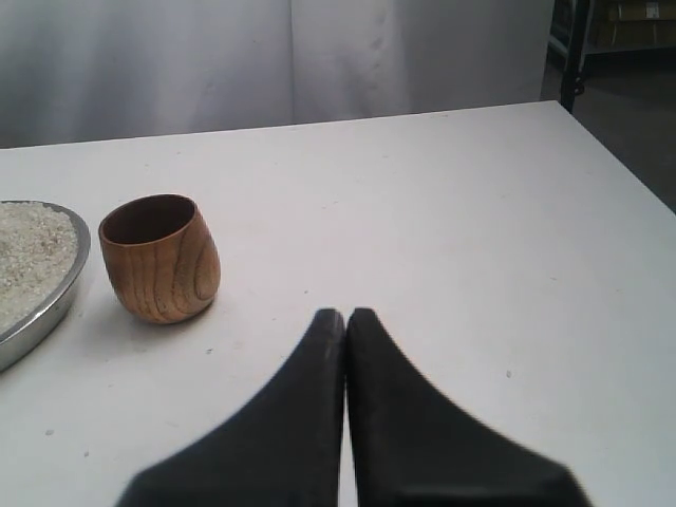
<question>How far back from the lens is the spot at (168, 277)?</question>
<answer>35.4cm.</answer>
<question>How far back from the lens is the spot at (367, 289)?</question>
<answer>40.0cm.</answer>
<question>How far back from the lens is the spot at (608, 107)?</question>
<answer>244.6cm.</answer>
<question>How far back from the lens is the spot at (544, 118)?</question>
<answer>63.6cm.</answer>
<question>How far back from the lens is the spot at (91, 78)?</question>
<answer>84.1cm.</answer>
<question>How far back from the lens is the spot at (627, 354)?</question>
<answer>33.2cm.</answer>
